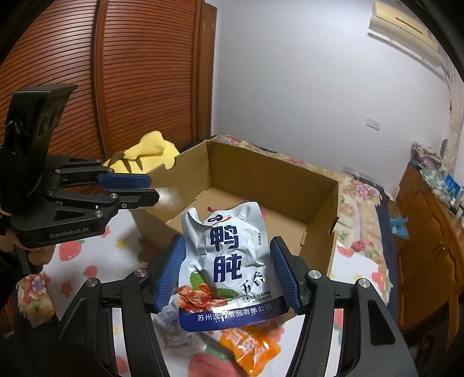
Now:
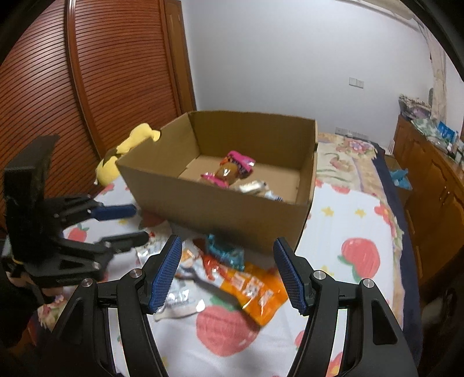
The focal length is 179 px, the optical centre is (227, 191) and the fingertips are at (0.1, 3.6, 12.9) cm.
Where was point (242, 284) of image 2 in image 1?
[239, 340]
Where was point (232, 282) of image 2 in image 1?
[229, 337]
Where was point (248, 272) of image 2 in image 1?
[245, 330]
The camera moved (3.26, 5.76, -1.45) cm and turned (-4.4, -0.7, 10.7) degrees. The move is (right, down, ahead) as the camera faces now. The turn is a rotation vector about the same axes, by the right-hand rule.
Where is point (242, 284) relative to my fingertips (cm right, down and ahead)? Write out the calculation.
Match in image 1: (239, 340)
Lens distortion: too large to triangulate
Depth by eye ~ 20.1 cm
Right of the camera ~ 1.9 cm
Down from the camera ~ 11.5 cm
From the fingertips = (right, down, depth) - fingertips = (1.9, 11.5, 20.1) - (0.1, 3.6, 12.9) = (1.8, 7.9, 7.2) cm
Is that point where the fingertips would close? no
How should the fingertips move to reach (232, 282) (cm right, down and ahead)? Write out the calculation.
Match in image 1: (229, 337)
Lens distortion: too large to triangulate
Depth by eye ~ 20.4 cm
Right of the camera ~ 0.6 cm
Down from the camera ~ 11.4 cm
From the fingertips = (right, down, depth) - fingertips = (0.6, 11.4, 20.4) - (0.1, 3.6, 12.9) = (0.5, 7.8, 7.5) cm
Is that point where the fingertips would close? no
